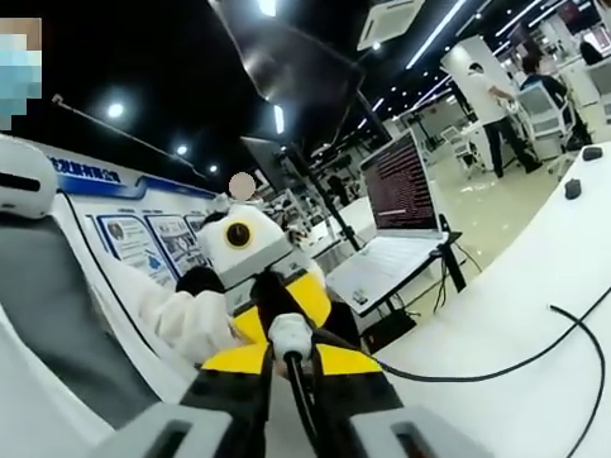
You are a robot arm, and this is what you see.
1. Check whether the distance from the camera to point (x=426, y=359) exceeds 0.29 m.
Yep
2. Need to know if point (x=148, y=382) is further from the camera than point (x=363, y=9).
Nope
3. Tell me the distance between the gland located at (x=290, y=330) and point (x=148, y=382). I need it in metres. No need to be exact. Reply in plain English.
0.2 m
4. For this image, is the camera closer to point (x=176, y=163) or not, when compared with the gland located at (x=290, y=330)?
Nope
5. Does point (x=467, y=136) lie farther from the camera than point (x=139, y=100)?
Yep
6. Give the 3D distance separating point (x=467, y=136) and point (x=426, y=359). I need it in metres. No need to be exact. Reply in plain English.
My estimate is 4.3 m.
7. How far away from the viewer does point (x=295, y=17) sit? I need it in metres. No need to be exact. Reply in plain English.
It's about 2.2 m away.
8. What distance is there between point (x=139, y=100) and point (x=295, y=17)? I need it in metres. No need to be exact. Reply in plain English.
It comes to 1.9 m.
